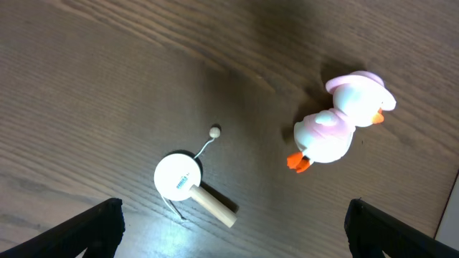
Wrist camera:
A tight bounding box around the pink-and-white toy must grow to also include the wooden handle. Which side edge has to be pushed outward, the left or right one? left
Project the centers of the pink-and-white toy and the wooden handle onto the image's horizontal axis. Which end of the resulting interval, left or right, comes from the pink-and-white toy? right
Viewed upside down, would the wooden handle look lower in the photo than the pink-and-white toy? no
